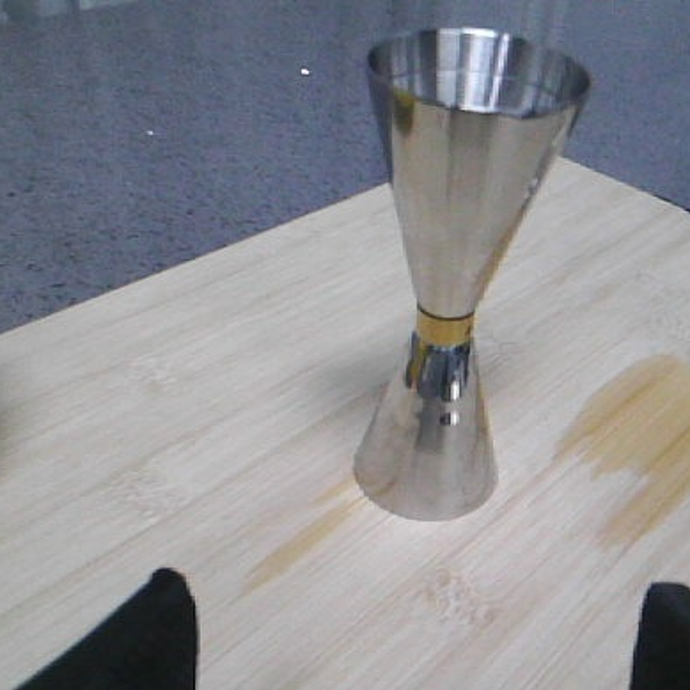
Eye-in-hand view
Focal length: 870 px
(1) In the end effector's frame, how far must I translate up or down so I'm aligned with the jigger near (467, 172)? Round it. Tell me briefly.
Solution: Move 5 centimeters up.
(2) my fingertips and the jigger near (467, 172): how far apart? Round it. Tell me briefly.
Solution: Looks like 9 centimeters.
